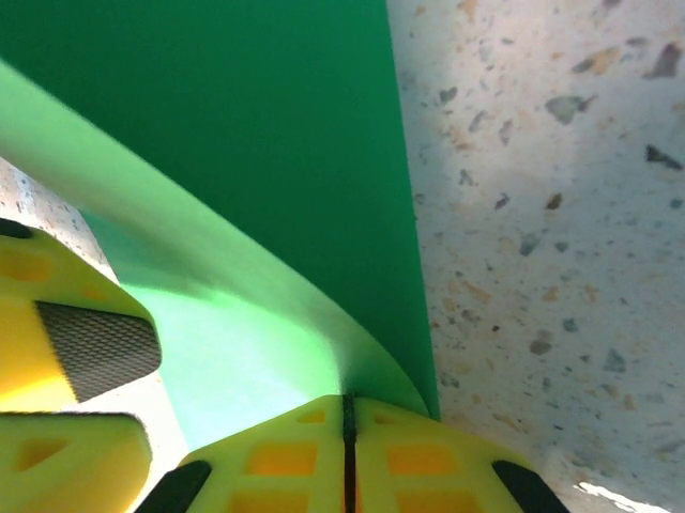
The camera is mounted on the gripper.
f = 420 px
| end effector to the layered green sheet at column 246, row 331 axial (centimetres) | 1.4 |
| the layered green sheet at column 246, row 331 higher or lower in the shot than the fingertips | higher |
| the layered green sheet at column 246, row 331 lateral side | left |
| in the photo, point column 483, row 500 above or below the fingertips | below |
